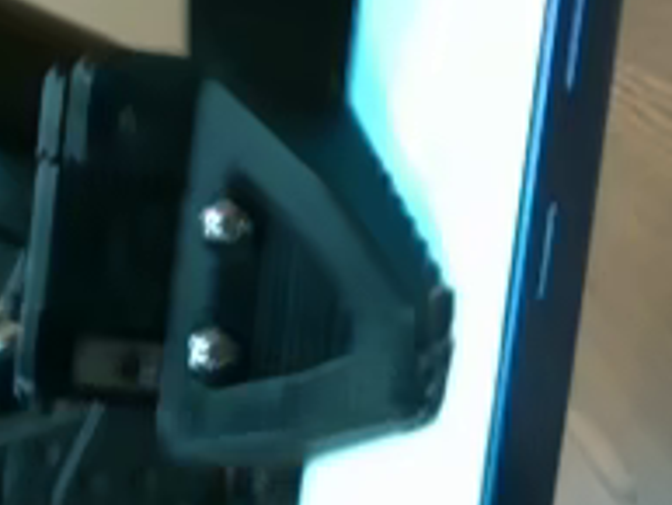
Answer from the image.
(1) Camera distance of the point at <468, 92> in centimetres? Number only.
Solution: 12.0
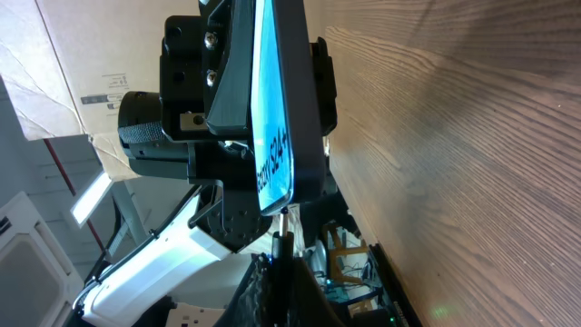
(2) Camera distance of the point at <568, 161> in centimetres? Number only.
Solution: 18.1
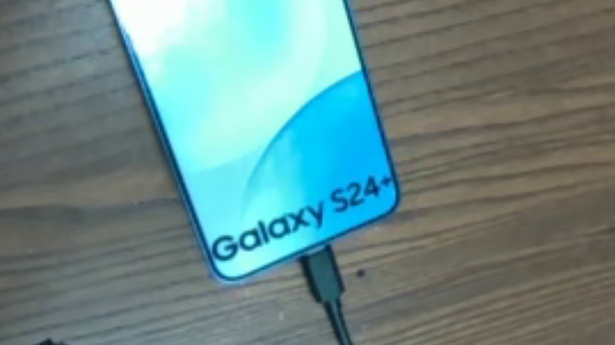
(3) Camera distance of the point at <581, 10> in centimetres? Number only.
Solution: 30.3
